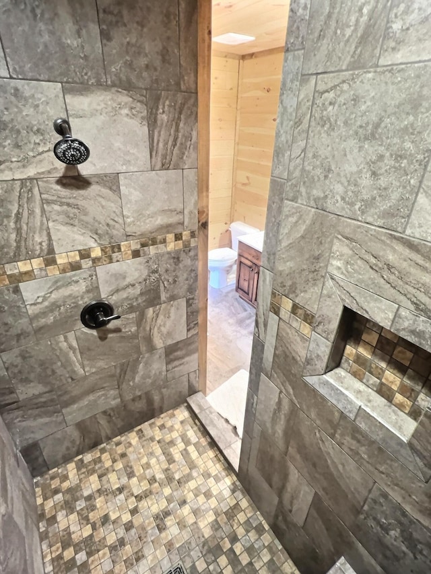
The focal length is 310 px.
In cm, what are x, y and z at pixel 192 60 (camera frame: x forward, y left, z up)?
(132, 10, 98)

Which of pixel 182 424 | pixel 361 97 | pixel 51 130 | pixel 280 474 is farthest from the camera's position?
pixel 182 424

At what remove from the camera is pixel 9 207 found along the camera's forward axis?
1152mm

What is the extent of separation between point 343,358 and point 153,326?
3.53ft

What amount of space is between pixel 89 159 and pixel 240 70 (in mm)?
2619

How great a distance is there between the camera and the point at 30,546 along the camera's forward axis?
4.13ft

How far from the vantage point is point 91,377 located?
1648 millimetres

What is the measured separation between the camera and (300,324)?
3.42 feet

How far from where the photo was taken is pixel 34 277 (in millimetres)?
1290

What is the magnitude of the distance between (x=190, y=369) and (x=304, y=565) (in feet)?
3.73

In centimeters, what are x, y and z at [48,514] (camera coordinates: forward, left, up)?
(155, 85, -115)

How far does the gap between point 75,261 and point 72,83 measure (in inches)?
26.9

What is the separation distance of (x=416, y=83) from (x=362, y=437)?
906 millimetres

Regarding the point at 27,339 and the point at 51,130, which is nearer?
the point at 51,130

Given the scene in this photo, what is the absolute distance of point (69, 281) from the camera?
1.38m

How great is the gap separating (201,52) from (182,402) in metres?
2.02

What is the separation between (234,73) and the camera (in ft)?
10.2

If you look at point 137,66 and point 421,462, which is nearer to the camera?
point 421,462

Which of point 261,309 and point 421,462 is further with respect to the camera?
point 261,309

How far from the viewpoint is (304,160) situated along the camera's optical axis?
896 mm

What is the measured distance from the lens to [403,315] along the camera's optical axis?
0.72 metres

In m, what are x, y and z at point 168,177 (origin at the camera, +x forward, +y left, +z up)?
(1.46, 0.23, 0.52)

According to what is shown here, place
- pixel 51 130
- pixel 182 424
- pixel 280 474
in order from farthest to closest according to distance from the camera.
pixel 182 424
pixel 280 474
pixel 51 130
